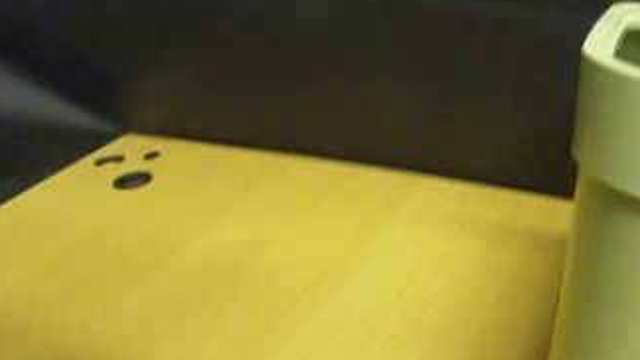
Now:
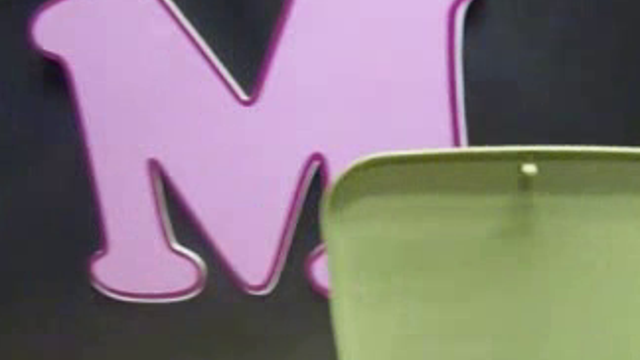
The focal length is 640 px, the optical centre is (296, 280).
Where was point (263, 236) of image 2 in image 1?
out of view
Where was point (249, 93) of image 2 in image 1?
out of view
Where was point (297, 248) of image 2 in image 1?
out of view
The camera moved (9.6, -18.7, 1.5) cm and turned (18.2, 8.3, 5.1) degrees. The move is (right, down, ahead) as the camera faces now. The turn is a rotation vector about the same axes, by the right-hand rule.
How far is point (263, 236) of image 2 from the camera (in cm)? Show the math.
Same point in image 1: out of view, so can't triangulate
Depth ≈ 49.1 cm
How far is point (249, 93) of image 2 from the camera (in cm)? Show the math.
Same point in image 1: out of view, so can't triangulate
Depth ≈ 43.4 cm
